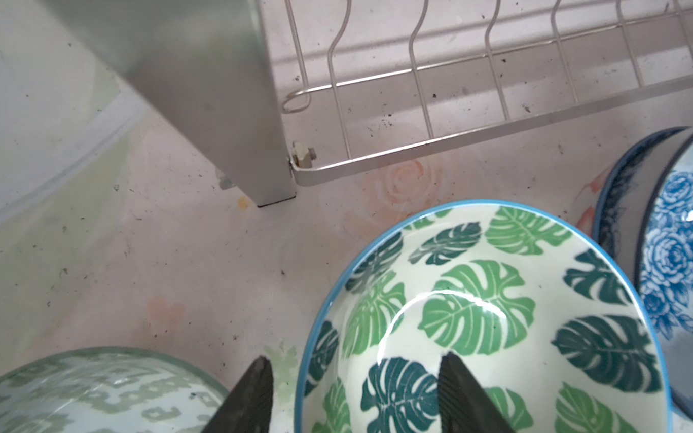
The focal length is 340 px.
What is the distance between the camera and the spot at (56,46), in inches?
approx. 6.7 inches
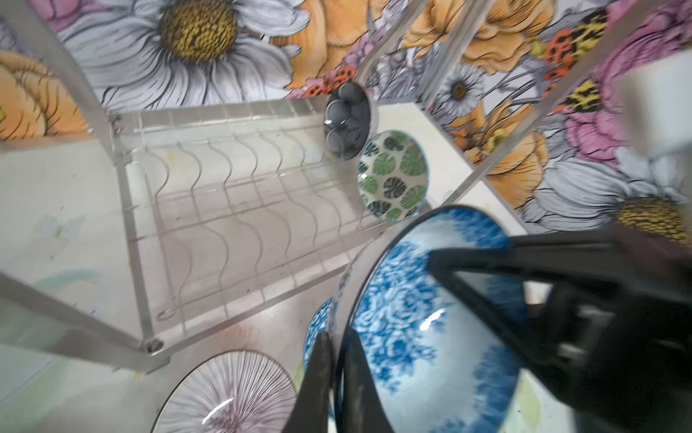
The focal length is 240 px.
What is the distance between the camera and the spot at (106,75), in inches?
approx. 13.2 inches
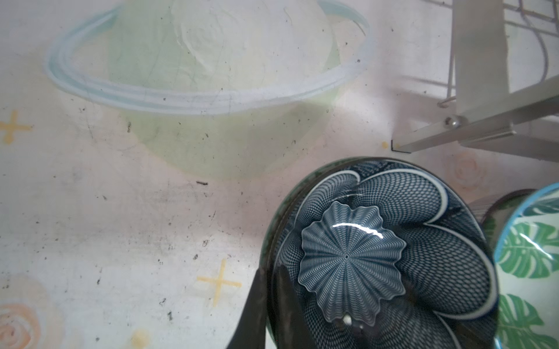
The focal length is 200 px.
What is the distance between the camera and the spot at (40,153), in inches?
approx. 5.7 inches
